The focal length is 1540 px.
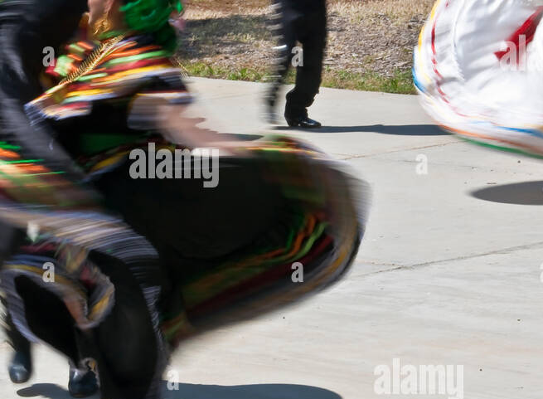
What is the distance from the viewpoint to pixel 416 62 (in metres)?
10.9

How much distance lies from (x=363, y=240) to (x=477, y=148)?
9.96 feet

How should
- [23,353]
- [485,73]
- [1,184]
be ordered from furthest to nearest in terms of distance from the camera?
[485,73] > [23,353] > [1,184]

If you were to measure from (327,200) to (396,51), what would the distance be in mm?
11251

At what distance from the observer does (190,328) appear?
213 inches

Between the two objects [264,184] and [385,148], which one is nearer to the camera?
[264,184]

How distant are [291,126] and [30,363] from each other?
6918 mm

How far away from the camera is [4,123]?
5076mm

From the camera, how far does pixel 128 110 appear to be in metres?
5.15

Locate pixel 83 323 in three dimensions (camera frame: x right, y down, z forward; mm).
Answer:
(-641, 424, 5234)

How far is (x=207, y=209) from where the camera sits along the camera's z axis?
5.28 meters

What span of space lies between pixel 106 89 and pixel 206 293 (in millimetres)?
808

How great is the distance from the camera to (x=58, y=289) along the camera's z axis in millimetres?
5226

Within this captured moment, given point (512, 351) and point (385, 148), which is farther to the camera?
point (385, 148)

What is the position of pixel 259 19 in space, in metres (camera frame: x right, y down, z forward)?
(-0.14, -2.21, 18.99)

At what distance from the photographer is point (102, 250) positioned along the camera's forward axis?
194 inches

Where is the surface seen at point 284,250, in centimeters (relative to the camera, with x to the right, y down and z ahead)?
(5, 18, 539)

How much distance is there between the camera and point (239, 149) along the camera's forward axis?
5317 millimetres

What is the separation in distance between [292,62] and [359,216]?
7481 millimetres

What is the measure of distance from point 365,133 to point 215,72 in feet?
12.0

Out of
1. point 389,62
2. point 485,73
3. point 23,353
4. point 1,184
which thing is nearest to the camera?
point 1,184

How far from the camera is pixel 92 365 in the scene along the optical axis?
210 inches

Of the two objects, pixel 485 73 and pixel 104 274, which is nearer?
pixel 104 274
